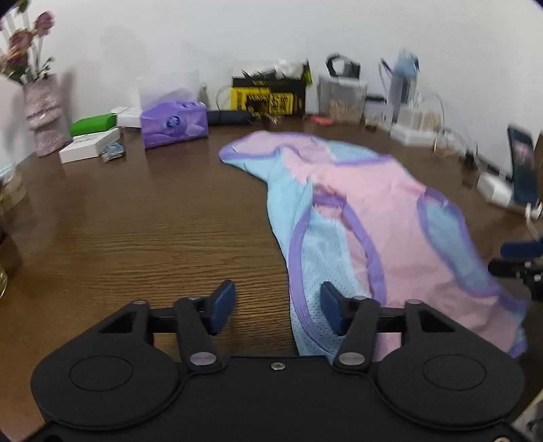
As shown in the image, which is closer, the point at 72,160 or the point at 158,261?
the point at 158,261

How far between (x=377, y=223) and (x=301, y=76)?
0.484 m

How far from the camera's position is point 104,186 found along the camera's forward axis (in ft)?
1.031

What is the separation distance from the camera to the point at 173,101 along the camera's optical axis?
0.422 metres

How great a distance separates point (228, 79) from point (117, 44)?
36.0 cm

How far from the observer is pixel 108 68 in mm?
501

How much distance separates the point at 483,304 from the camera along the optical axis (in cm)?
16.3

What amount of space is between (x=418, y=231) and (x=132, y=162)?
444mm

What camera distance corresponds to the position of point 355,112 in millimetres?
608

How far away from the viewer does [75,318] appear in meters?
0.146

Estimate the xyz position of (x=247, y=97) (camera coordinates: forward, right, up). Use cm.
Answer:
(57.0, -7.5, 31.6)

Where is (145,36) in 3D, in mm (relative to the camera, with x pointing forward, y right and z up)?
(473, -361, 514)

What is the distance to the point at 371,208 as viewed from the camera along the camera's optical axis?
0.270 meters

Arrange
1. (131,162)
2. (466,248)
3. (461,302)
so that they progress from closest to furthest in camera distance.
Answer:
(461,302) < (466,248) < (131,162)

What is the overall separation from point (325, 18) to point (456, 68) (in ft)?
1.594

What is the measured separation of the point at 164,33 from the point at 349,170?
0.608 metres

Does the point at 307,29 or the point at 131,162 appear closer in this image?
the point at 131,162

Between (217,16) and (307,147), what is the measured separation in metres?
0.466

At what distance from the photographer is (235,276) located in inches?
7.84

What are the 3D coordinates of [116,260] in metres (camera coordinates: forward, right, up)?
(0.202, -0.152, -0.033)

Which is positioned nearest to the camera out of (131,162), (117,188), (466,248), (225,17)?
(466,248)

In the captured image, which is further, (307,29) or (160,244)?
(307,29)

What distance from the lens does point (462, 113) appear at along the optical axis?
675mm
